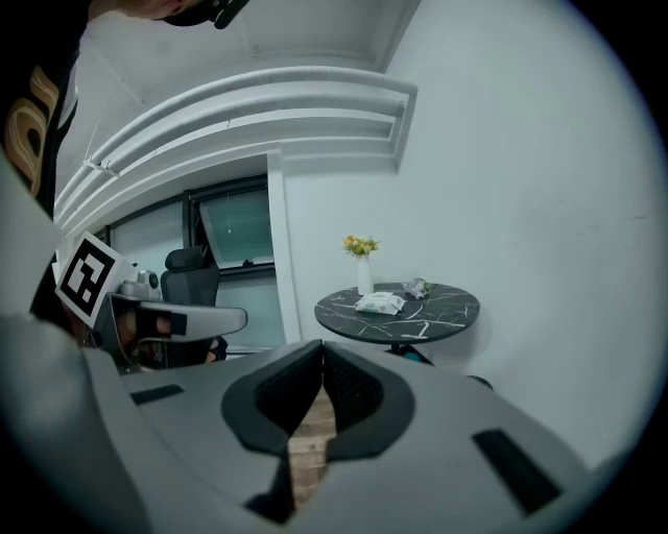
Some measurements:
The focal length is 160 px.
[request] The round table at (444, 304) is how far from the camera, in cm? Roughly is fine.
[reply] 58 cm.
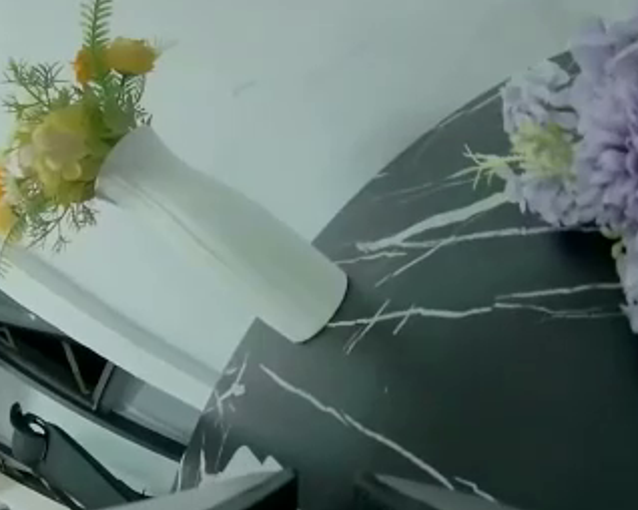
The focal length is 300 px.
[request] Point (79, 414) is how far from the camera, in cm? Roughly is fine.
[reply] 117 cm.
